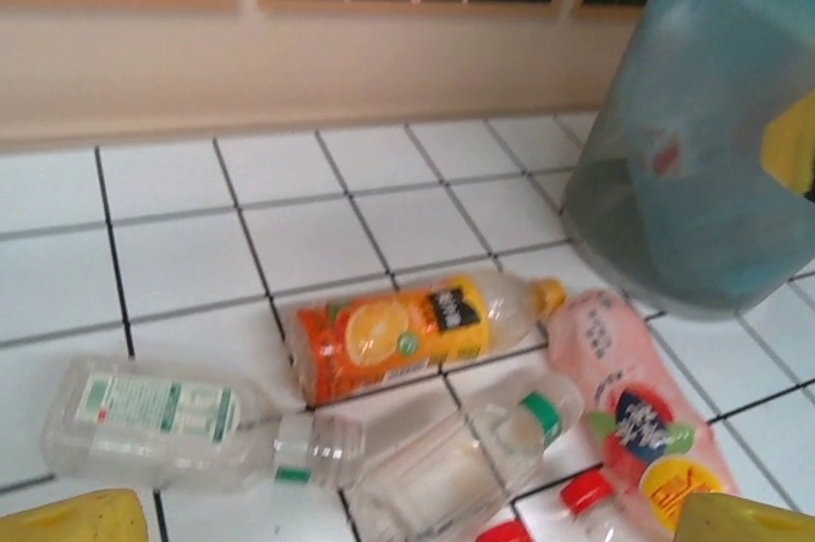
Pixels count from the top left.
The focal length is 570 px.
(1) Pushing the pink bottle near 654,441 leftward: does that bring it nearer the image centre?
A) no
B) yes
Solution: B
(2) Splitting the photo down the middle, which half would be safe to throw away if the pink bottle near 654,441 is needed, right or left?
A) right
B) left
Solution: B
